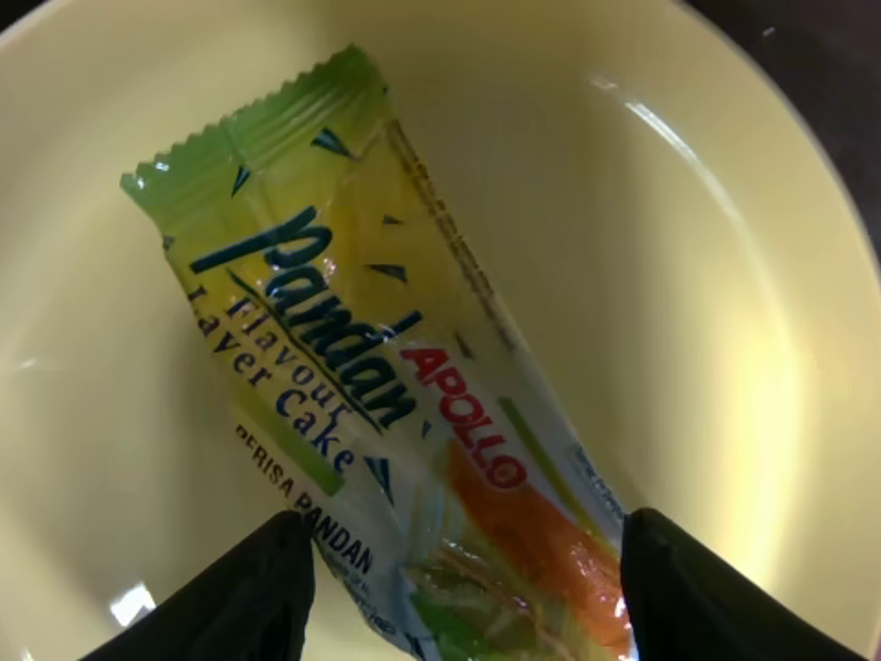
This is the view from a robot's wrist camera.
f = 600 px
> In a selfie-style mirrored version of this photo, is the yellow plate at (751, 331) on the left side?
yes
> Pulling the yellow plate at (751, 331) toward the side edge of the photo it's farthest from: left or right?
left
